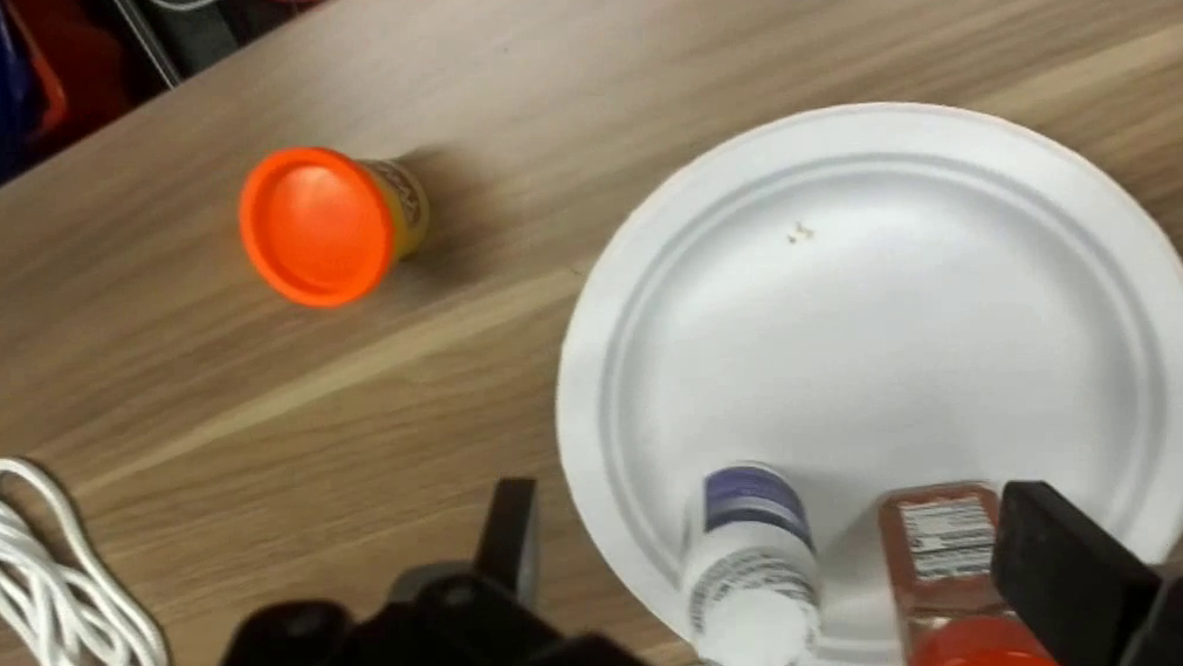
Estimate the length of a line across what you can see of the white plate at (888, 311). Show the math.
Actual size ≈ 21.6 cm
Opposite edges: (590, 533), (1165, 236)
Size in the image = √((1165 - 590)² + (533 - 236)²) = 647 px
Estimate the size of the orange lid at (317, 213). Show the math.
Actual size ≈ 5.0 cm
Opposite edges: (317, 149), (317, 306)
Size in the image = 306 - 149 = 157 px
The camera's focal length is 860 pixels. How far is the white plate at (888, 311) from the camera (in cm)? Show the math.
Depth = focal length · actual size / size in the image = 860 · 21.6 / 647 = 28.7 cm
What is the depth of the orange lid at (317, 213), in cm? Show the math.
Depth = focal length · actual size / size in the image = 860 · 5.0 / 157 = 27.4 cm
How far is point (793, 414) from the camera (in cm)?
32.3
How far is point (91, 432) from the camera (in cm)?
39.0
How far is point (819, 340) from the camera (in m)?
0.31
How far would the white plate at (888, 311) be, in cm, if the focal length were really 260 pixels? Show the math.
Depth = focal length · actual size / size in the image = 260 · 21.6 / 647 = 8.7 cm
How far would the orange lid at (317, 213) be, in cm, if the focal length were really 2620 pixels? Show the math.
Depth = focal length · actual size / size in the image = 2620 · 5.0 / 157 = 83.4 cm
